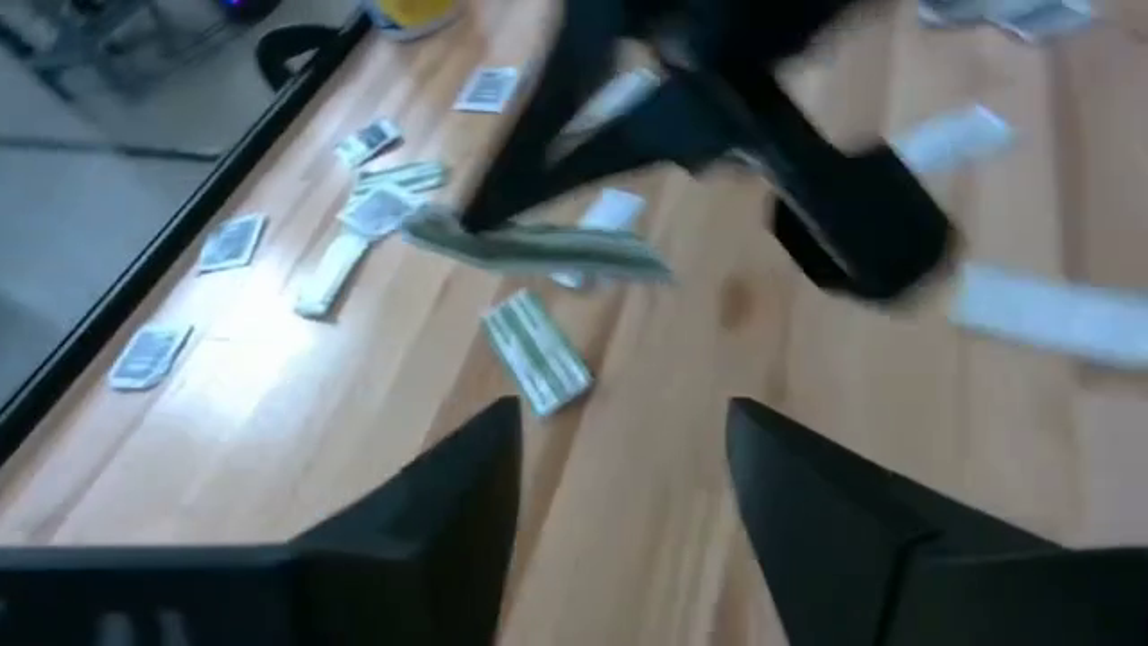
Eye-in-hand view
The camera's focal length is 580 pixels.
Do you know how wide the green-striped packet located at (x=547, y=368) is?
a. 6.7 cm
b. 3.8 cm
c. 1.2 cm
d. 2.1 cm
b

